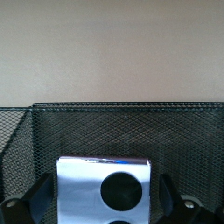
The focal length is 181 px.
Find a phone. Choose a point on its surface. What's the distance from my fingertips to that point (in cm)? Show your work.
Where the fingertips would meet: at (108, 178), depth ~ 16.4 cm
Phone: at (82, 187), depth ~ 14.1 cm
Ahead = object depth - fingertip depth = 14.1 - 16.4 = -2.3 cm
Right of the fingertips ~ -1.9 cm
Down from the fingertips ~ -0.1 cm
Distance = sqrt(ahead**2 + right**2 + down**2) = sqrt((-2.3)**2 + (-1.9)**2 + (-0.1)**2) = 3.0 cm
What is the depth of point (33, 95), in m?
0.229
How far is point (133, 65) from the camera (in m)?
0.216
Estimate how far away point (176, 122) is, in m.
0.214
